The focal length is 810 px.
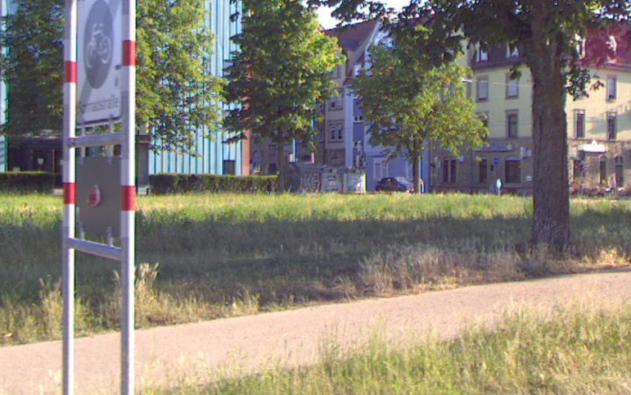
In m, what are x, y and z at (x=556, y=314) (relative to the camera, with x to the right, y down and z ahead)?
(1.94, 0.90, 6.69)

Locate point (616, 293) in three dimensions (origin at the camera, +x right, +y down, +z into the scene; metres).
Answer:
(2.93, 0.89, 8.11)

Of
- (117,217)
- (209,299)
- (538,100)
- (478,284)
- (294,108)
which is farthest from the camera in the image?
(294,108)

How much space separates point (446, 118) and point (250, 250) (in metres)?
30.1

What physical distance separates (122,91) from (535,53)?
9483mm

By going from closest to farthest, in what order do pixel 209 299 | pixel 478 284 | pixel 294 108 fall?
pixel 209 299 → pixel 478 284 → pixel 294 108

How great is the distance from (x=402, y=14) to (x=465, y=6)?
1945 millimetres

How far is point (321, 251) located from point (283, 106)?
2819cm

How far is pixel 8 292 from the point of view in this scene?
7371mm

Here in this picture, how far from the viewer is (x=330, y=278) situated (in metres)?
9.17

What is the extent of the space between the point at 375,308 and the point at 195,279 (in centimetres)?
206

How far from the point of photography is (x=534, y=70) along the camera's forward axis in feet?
39.1

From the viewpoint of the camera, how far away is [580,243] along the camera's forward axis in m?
12.4

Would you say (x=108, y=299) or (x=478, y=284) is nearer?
(x=108, y=299)

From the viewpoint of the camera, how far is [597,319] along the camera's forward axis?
6761 mm

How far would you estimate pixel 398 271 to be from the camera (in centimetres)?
970

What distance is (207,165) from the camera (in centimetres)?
5285

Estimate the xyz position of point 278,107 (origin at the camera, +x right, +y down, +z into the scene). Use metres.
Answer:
(-1.80, -4.15, 38.64)

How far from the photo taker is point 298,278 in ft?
29.2

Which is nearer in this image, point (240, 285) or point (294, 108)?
point (240, 285)

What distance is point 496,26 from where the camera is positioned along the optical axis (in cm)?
1390

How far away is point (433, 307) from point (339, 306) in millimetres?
917

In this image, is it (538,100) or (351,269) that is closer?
(351,269)
